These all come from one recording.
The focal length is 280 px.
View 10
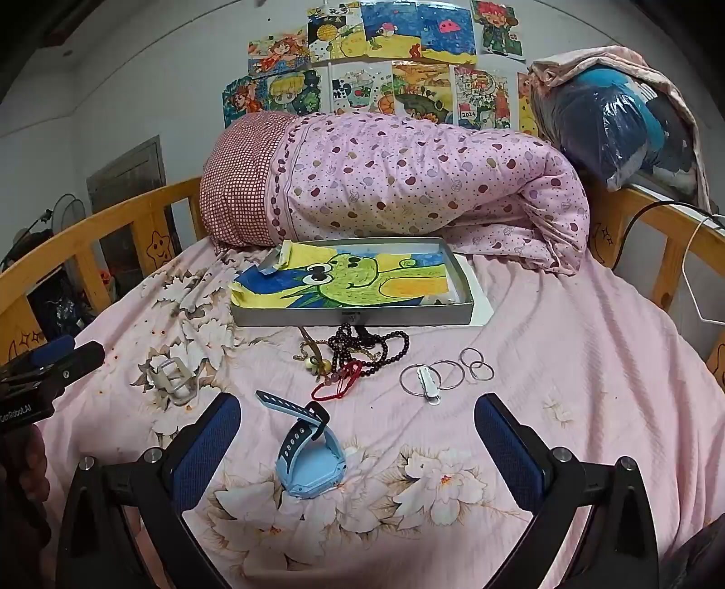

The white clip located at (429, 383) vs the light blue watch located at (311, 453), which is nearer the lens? The nearer one is the light blue watch.
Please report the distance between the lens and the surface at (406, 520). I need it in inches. Its depth is about 6 inches.
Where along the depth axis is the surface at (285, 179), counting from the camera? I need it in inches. I'd say 21 inches.
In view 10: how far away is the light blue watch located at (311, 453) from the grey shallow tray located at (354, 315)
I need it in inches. Roughly 8 inches.
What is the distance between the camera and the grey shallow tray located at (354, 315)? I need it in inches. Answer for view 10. Depth: 14 inches.
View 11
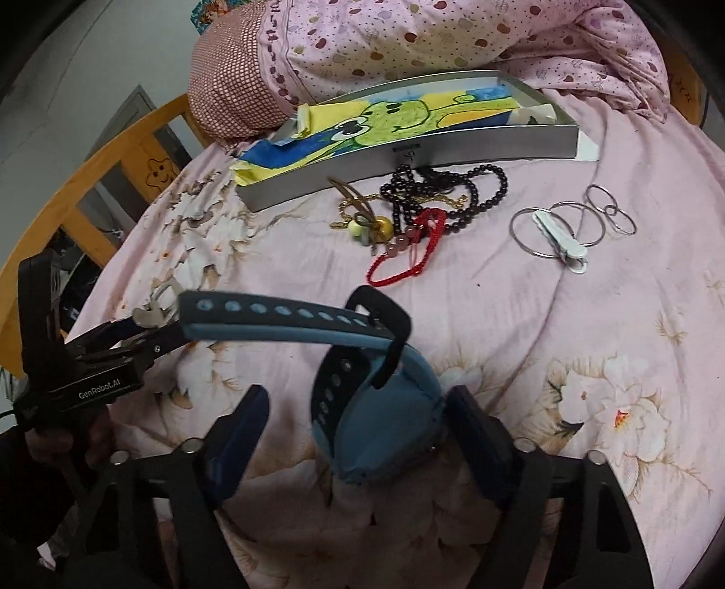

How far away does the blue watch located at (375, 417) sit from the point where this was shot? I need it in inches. Depth: 4 inches.
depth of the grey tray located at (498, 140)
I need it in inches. The depth is 7 inches.
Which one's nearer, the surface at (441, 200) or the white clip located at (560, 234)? The closer one is the white clip located at (560, 234).
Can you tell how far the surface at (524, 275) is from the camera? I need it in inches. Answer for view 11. I'd say 5 inches.
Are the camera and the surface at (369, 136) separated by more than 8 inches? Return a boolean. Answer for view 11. true
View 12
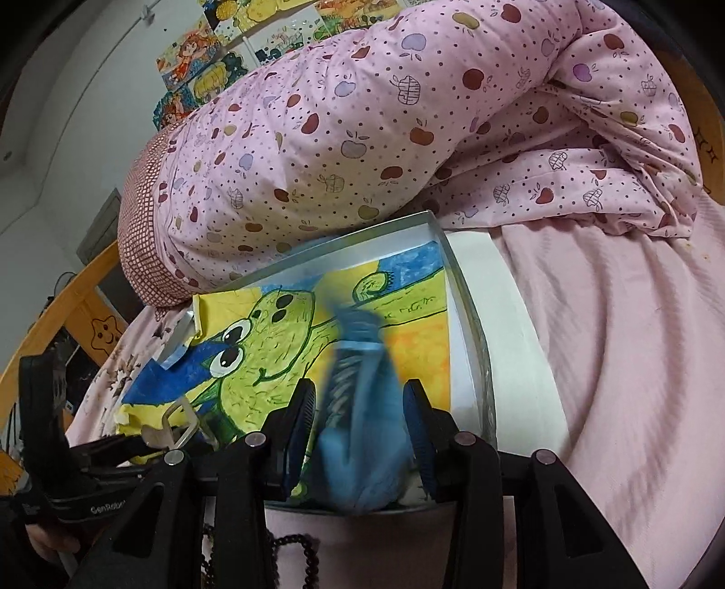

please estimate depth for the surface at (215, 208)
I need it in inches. 10 inches, roughly.
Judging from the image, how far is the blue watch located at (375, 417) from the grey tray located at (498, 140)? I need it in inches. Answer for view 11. Close to 9 inches.
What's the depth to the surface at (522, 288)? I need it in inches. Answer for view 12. That's 7 inches.
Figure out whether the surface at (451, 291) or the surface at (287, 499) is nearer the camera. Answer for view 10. The surface at (287, 499) is nearer.
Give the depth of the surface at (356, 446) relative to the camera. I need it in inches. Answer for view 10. 9 inches, roughly.
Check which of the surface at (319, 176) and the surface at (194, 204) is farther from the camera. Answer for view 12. My answer is the surface at (194, 204).
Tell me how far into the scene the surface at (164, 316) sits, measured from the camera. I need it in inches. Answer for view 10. The depth is 16 inches.
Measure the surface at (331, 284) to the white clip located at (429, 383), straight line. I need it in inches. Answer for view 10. Estimated: 10 inches.
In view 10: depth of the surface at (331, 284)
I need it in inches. I'd estimate 19 inches.
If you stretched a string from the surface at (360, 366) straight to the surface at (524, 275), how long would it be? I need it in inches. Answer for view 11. About 4 inches apart.
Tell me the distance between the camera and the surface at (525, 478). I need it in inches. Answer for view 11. Approximately 2 inches.
